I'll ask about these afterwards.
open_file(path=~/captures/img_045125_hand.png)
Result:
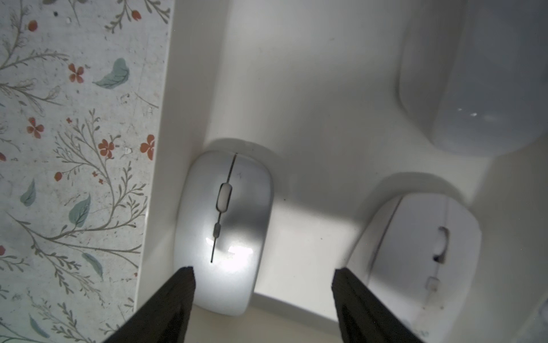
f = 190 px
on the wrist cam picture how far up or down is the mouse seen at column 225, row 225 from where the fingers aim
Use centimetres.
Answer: up: 1.1cm
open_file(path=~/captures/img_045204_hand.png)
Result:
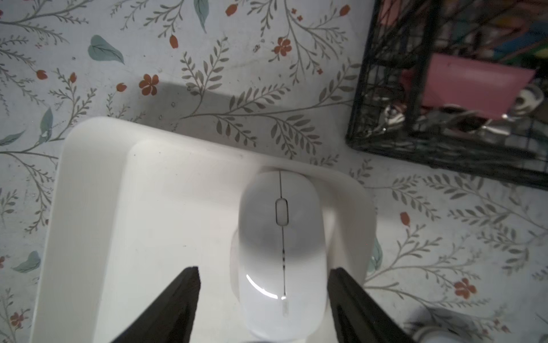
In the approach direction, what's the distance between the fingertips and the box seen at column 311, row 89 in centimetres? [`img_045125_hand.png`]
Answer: 5.7cm
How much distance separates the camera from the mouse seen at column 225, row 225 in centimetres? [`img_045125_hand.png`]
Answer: 11.2cm
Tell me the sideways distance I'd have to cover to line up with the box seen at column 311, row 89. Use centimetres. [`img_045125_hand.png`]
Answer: right: 2.4cm
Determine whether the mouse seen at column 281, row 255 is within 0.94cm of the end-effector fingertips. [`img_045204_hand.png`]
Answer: nope
